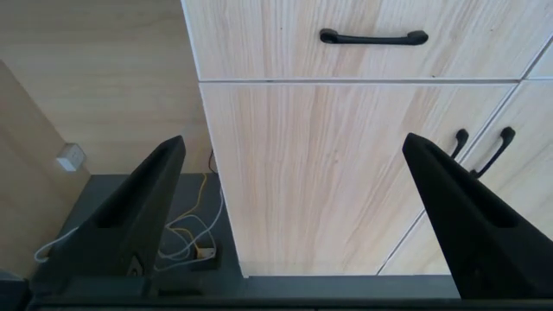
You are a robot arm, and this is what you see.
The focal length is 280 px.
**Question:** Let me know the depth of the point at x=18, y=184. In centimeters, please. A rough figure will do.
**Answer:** 92 cm

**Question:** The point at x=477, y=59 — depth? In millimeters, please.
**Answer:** 404 mm

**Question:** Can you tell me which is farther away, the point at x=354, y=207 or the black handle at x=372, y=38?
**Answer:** The point at x=354, y=207

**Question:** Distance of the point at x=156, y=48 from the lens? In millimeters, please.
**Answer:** 874 mm

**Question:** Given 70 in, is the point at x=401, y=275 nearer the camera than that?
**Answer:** Yes

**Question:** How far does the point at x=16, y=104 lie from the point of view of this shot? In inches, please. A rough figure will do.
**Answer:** 36 in

